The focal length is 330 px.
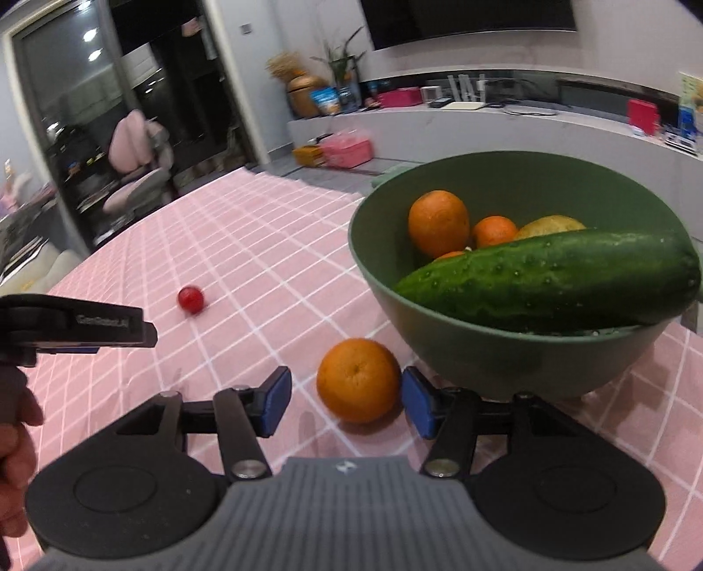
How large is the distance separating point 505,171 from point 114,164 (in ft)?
7.775

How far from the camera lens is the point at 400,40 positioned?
1400 millimetres

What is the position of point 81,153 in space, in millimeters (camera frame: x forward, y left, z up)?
(1627, 1918, 1026)

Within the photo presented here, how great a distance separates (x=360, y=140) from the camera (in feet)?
6.159

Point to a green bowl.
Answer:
[483, 352]

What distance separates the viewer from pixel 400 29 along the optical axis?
1344 millimetres

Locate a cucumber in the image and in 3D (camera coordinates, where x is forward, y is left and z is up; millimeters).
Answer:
[554, 281], at (103, -75, 5)

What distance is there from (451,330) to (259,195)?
20.68 inches

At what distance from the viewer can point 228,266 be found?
35.8cm

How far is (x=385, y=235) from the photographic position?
194 millimetres

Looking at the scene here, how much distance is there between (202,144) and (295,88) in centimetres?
187.9

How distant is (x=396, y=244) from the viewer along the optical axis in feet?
0.675

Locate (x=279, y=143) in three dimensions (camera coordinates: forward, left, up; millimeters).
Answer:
(2736, 617, 1381)

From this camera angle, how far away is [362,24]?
1557mm

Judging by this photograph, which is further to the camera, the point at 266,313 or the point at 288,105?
the point at 288,105

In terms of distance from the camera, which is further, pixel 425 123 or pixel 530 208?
pixel 425 123

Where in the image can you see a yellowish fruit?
(549, 226)

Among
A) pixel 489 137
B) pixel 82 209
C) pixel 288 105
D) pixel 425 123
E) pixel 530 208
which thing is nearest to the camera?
pixel 530 208

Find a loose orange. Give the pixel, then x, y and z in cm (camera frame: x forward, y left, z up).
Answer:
[358,379], at (13.6, -0.5, -3.5)

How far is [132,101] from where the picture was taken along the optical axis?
1869mm

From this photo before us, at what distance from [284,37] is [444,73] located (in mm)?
1614
